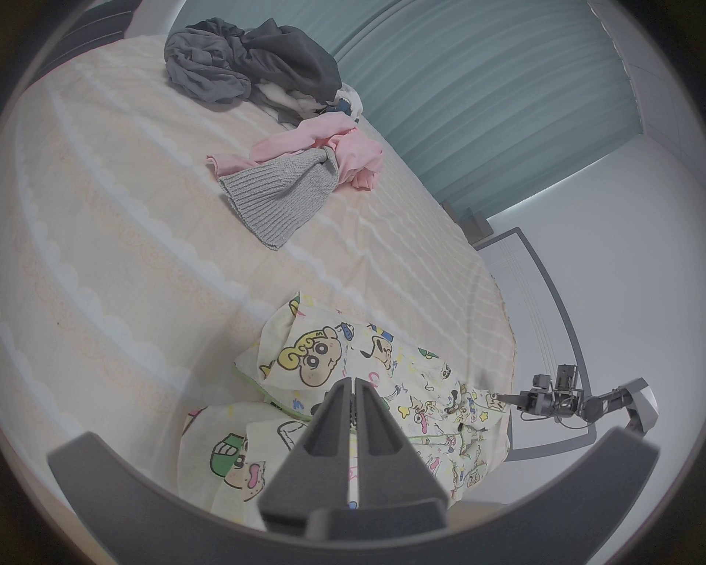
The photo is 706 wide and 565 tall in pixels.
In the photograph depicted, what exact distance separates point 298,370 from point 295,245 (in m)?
0.132

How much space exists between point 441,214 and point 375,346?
1.101m

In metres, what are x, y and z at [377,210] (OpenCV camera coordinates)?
(0.055, -0.155, 0.396)

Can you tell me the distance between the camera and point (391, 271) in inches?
13.00

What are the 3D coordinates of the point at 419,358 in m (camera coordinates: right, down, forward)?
(0.100, 0.114, 0.263)

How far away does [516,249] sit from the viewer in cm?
111.1

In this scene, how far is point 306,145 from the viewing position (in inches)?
8.35

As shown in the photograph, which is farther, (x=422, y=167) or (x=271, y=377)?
(x=422, y=167)

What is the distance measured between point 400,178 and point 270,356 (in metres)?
0.792

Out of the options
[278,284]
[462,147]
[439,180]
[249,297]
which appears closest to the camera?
[249,297]

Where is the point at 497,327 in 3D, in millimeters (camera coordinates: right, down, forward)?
(608, 187, 662)

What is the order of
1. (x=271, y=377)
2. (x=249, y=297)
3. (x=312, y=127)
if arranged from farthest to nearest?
(x=312, y=127)
(x=249, y=297)
(x=271, y=377)

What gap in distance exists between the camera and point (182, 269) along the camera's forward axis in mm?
115

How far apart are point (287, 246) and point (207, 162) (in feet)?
0.444

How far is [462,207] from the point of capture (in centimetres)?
149.9

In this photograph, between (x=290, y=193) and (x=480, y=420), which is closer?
(x=290, y=193)

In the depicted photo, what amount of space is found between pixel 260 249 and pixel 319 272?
0.226 ft

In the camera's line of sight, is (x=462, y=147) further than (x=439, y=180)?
No

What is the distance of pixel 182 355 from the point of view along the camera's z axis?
3.76 inches

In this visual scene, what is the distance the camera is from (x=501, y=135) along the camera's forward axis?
92.4cm

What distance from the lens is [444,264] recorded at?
616mm

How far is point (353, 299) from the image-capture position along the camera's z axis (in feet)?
0.771

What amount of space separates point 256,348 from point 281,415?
0.053m
